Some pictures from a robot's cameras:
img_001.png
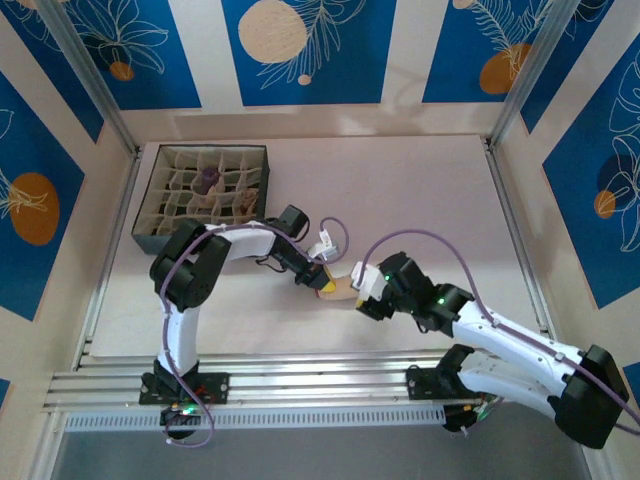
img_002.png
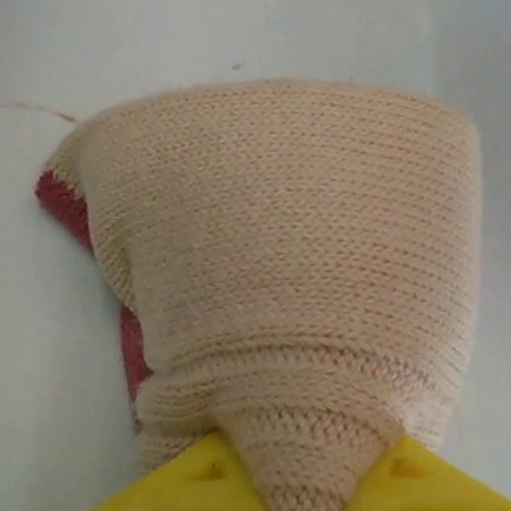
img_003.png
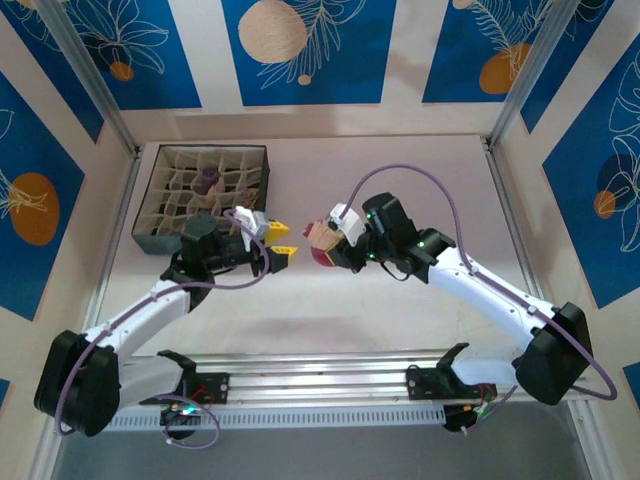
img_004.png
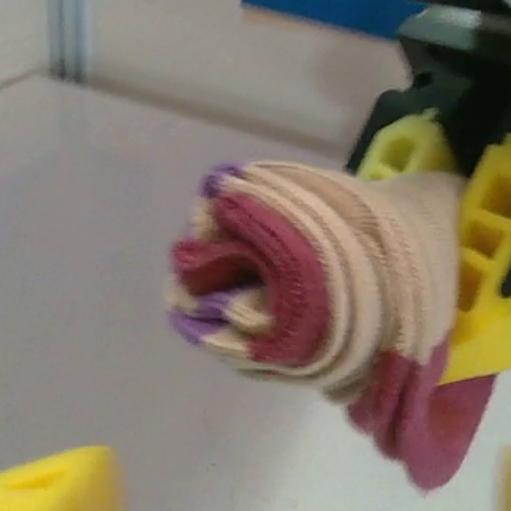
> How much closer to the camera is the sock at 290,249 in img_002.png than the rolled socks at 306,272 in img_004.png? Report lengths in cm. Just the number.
2.7
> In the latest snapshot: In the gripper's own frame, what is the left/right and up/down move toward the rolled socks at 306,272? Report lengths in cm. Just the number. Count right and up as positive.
[0.0, 1.9]
